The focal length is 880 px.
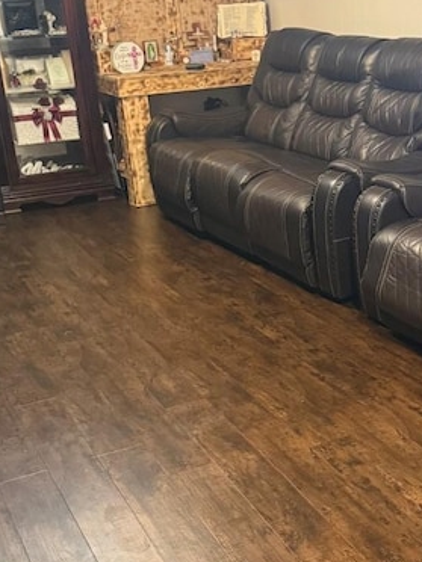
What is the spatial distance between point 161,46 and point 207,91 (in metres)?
0.54

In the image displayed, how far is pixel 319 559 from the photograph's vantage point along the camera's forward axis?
7.21 ft

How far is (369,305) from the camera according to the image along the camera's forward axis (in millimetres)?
3527

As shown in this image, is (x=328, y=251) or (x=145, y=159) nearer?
(x=328, y=251)

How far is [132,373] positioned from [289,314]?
0.83 m

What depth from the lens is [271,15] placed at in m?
6.20

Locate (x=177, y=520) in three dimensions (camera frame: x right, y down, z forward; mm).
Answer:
(-92, 664, 2425)

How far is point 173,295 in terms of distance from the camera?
164 inches

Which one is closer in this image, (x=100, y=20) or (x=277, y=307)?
(x=277, y=307)

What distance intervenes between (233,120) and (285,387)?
2634mm

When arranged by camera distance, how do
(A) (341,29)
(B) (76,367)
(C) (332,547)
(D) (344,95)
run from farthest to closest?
(A) (341,29) > (D) (344,95) > (B) (76,367) > (C) (332,547)

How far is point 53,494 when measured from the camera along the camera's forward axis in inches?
103

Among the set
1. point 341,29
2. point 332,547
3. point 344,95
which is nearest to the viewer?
point 332,547

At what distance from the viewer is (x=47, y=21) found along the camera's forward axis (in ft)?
19.0

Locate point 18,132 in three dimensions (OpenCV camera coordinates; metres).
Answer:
(-1.21, -0.94, 5.80)

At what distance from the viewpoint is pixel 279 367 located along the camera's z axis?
10.9 feet

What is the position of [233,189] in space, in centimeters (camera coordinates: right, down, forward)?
(12, -45, 443)

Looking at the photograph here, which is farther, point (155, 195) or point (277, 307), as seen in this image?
point (155, 195)

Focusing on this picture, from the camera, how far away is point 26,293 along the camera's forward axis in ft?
14.2

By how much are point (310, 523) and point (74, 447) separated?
0.88 meters

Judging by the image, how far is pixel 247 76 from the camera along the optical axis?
5.88m

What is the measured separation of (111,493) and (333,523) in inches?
26.5

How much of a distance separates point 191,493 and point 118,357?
3.54 ft
